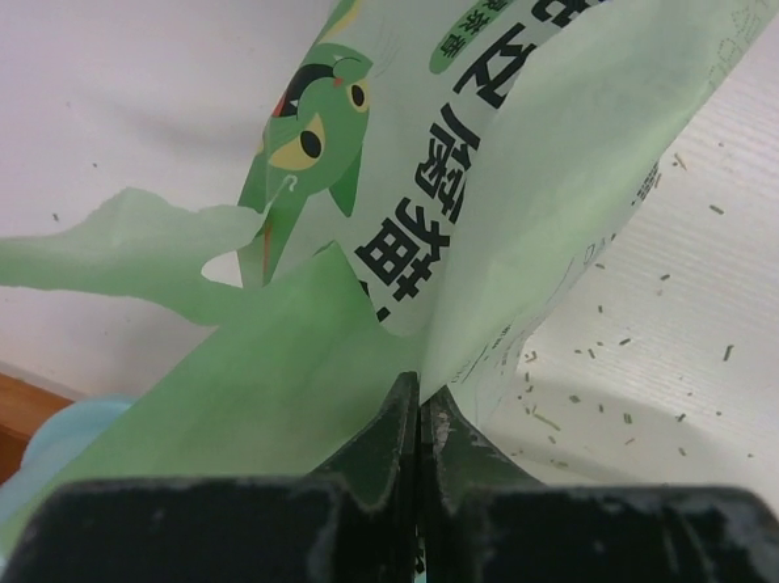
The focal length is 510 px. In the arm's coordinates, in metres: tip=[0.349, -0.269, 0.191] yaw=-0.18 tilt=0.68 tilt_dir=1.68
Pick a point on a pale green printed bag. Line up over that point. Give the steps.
Pale green printed bag: at (525, 195)
Spot straight below the gripper: (484, 281)
Error right in the image ≈ 0.029 m
Error up in the image ≈ 0.052 m
Image right, in the arm's axes = (cos(yaw), sin(yaw)) = (cos(-0.18), sin(-0.18)) = (0.984, -0.179)
Image up, in the arm's axes = (-sin(yaw), cos(yaw)) = (0.179, 0.984)
Move = error right × image right + error up × image up = 0.029 × (0.984, -0.179) + 0.052 × (0.179, 0.984) = (0.038, 0.046) m
New position = tip + move = (0.349, -0.269) + (0.038, 0.046) = (0.387, -0.223) m
Length of the move = √(0.038² + 0.046²) = 0.060 m
Lined up before the move (within 0.02 m)? 0.060 ≥ 0.02, so no
